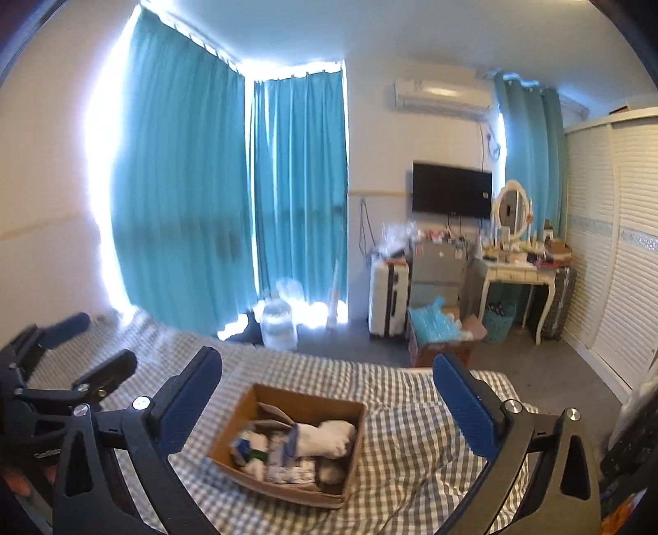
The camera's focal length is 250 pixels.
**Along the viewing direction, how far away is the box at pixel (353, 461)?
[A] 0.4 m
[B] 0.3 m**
[B] 0.3 m

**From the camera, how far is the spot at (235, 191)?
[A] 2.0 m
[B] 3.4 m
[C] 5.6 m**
[A] 2.0 m

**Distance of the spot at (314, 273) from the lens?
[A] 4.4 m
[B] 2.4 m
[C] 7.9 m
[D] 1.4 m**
[B] 2.4 m

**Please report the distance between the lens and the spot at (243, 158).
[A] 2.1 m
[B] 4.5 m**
[A] 2.1 m

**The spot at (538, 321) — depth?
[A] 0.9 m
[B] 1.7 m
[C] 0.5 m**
[B] 1.7 m

